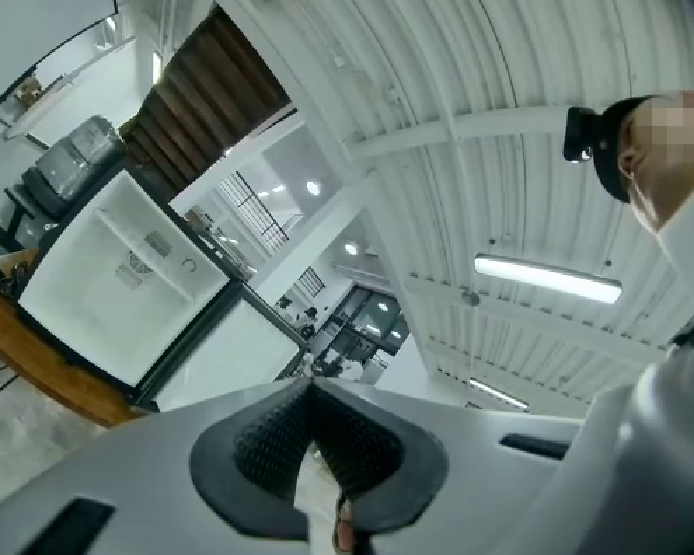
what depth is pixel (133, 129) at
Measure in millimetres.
1485 mm
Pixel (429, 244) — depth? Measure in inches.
90.6 in
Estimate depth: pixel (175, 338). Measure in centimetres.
41.7 cm
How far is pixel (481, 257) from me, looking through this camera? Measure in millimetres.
1601 mm
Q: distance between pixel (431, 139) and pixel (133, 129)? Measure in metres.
3.297 m
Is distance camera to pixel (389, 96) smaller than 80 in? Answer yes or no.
yes
